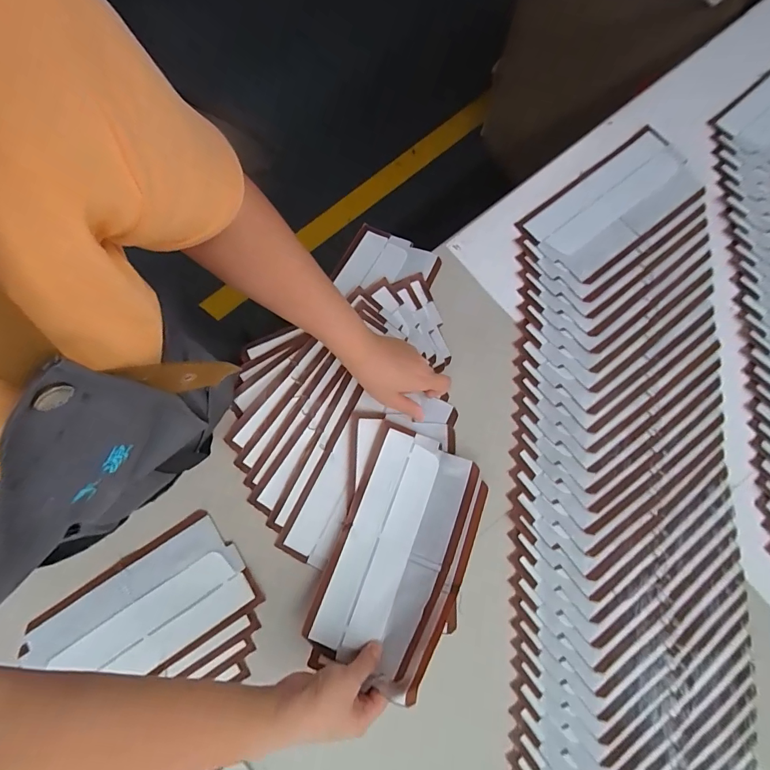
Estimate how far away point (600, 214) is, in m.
0.533
